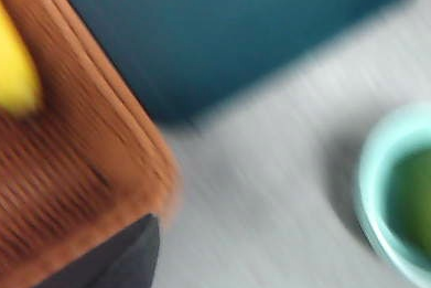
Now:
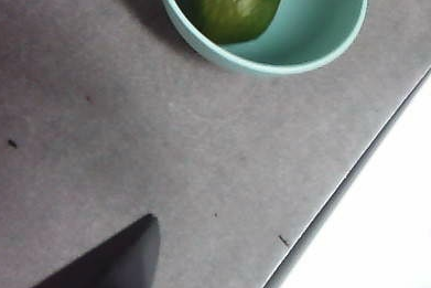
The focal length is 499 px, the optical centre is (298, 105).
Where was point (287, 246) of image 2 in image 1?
out of view
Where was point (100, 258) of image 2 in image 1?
on the gripper
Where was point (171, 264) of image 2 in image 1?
out of view
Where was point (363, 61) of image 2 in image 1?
out of view
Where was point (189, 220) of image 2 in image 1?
out of view
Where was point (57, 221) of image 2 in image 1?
out of view
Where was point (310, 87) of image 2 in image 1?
out of view
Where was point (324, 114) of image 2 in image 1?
out of view
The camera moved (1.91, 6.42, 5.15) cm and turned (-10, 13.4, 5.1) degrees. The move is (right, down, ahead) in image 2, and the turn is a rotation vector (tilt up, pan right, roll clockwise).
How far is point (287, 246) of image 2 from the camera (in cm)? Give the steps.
Match in image 1: out of view, so can't triangulate
Depth ≈ 30.9 cm
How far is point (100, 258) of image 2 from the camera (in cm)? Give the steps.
Match in image 1: it moves with the camera, so can't triangulate
Depth ≈ 9.7 cm
